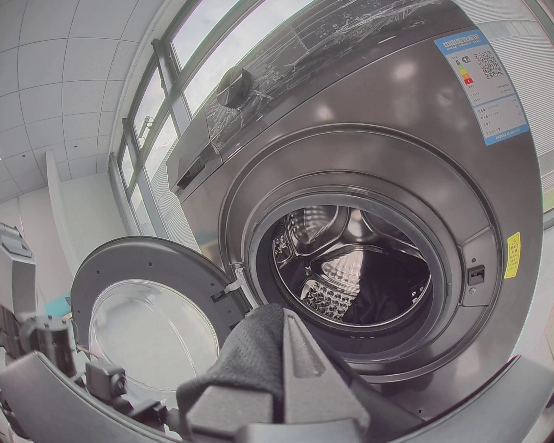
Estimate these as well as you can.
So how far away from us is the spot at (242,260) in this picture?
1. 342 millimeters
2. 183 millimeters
1
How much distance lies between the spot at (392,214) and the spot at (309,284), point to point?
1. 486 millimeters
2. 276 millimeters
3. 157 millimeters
1
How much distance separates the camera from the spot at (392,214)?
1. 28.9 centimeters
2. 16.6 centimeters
2
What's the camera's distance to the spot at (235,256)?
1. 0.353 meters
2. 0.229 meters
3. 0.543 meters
1
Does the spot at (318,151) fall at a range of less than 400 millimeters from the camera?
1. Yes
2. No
1
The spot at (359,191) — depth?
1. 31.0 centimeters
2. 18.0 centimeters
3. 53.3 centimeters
2
